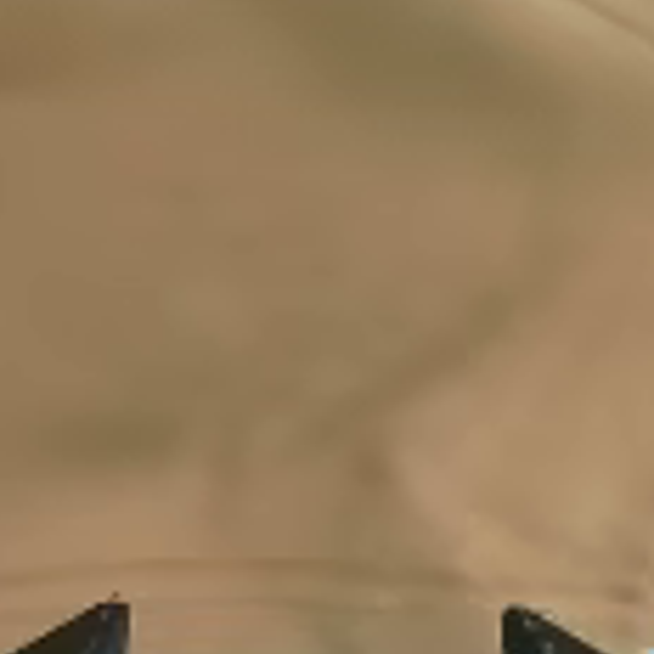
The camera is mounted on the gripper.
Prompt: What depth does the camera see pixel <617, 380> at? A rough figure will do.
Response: about 30 cm

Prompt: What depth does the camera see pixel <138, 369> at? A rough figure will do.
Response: about 25 cm

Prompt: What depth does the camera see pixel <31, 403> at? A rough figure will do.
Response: about 24 cm

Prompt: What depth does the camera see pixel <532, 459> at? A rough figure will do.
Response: about 29 cm

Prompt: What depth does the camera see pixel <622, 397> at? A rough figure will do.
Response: about 30 cm

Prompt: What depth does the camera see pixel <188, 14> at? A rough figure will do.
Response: about 25 cm

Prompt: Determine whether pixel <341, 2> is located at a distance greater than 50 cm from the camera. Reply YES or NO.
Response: NO

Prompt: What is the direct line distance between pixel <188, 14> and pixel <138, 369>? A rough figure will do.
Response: about 7 cm

